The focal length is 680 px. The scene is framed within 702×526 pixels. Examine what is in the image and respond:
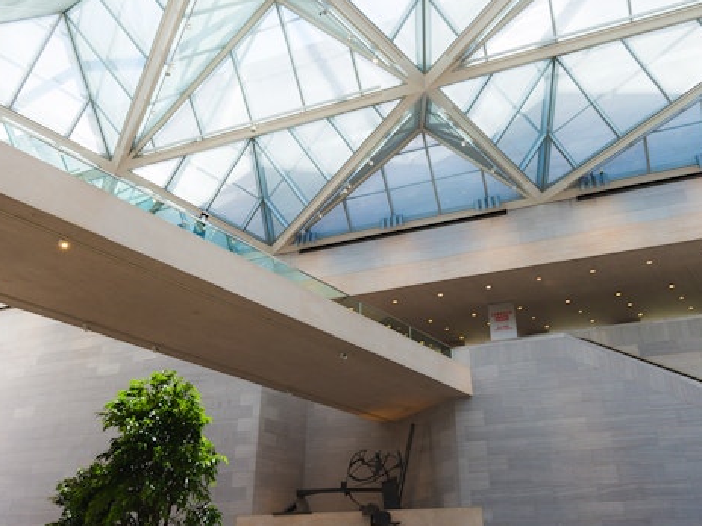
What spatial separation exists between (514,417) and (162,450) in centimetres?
1514

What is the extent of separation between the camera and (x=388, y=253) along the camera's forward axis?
30405mm

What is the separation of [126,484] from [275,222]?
21.0 meters

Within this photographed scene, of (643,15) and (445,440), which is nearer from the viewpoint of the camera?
(643,15)

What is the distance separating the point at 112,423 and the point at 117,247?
4.15 m

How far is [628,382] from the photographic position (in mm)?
22487

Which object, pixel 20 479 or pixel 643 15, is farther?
pixel 20 479

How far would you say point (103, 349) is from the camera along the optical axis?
31621 mm

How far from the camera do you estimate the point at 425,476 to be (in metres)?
25.8

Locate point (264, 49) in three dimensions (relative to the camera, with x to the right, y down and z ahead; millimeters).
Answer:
(-3029, -7476, 23983)

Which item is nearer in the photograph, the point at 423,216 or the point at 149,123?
the point at 149,123

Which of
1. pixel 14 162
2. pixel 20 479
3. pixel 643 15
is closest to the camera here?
pixel 14 162

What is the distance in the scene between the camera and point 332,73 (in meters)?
24.1

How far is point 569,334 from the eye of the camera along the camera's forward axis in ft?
80.2

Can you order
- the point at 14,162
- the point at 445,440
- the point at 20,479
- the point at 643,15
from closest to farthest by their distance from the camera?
the point at 14,162
the point at 643,15
the point at 445,440
the point at 20,479

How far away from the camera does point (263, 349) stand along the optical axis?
20437mm

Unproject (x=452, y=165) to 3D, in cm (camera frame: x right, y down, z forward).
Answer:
(428, -407, 2876)

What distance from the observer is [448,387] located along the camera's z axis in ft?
79.0

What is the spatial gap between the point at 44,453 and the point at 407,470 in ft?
53.8

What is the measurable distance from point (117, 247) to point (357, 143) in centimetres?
1395

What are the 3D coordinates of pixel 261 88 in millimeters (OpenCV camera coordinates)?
(-3287, -6390, 25119)

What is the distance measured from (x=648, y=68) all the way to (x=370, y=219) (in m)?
13.1

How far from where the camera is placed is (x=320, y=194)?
29.0 metres
